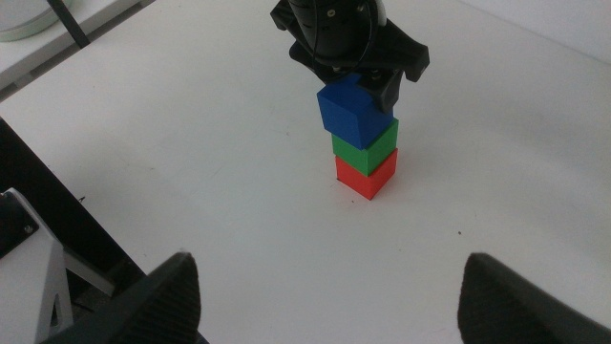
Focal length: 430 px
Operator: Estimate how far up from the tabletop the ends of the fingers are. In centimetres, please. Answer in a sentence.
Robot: I'd estimate 32.1 centimeters.
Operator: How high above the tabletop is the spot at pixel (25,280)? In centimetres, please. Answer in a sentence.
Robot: Its height is 1.5 centimeters.
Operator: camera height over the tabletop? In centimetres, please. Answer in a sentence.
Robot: It's 43.8 centimeters up.
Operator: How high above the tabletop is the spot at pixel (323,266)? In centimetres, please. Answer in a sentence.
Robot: Its height is 0.0 centimeters.
